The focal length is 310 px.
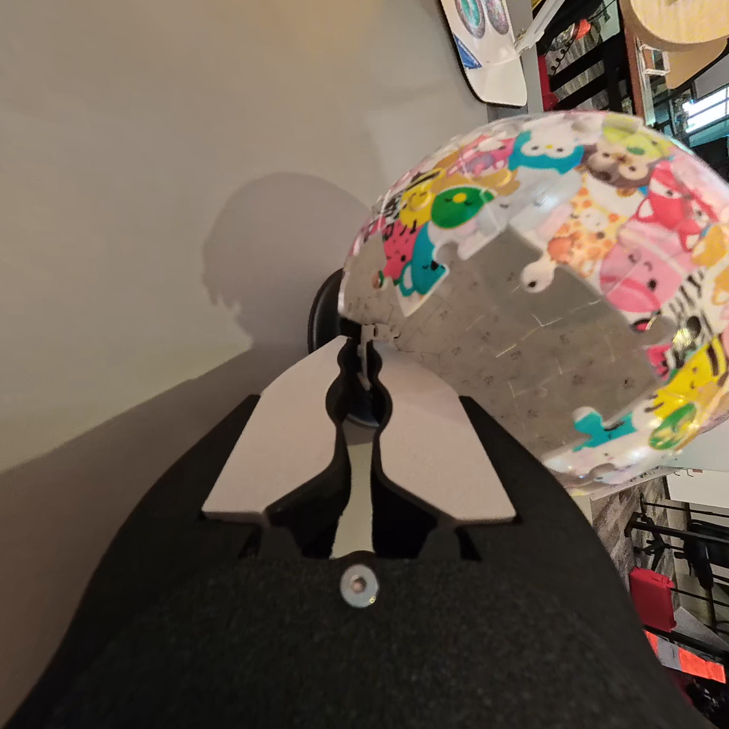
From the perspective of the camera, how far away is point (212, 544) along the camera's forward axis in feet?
0.187

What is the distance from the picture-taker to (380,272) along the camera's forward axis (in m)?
0.087

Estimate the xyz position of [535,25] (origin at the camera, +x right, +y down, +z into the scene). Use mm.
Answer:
(158, -312, 295)

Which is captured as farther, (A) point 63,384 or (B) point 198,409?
(B) point 198,409

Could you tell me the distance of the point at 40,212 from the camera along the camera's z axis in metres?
0.090

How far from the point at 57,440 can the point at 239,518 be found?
0.067m

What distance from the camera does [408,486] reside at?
68 millimetres

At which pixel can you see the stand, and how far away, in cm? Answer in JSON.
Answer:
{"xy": [322, 313], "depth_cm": 14.7}

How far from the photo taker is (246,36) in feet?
0.463

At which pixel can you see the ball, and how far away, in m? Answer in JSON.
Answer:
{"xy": [596, 220], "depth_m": 0.062}

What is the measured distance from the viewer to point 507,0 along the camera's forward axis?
37.5cm

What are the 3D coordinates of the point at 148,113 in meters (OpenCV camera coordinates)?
(-0.076, -0.088, 0.112)

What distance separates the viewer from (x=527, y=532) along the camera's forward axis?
0.197 ft

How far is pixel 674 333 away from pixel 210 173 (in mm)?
152

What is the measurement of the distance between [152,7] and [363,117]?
0.106 metres

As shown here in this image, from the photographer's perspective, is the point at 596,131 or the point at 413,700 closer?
the point at 413,700

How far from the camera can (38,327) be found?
3.44 inches

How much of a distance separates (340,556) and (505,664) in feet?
0.392

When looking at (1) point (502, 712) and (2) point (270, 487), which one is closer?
(1) point (502, 712)
